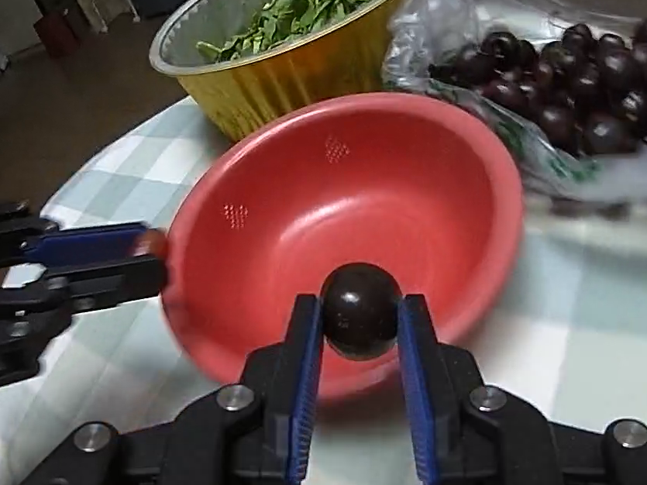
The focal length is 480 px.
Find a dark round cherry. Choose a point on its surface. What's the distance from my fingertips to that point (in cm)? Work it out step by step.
Where the fingertips would meet: pixel (361, 320), depth ≈ 12.9 cm
Dark round cherry: pixel (360, 308), depth ≈ 11.9 cm
Ahead = object depth - fingertip depth = 11.9 - 12.9 = -1.0 cm
Right of the fingertips ≈ 0.0 cm
Down from the fingertips ≈ -0.6 cm
Straight-line distance = √(ahead² + right² + down²) = √((-1.0)² + 0.0² + (-0.6)²) = 1.2 cm
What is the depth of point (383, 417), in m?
0.212
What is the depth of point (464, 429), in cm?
7.6
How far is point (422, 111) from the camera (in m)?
0.274
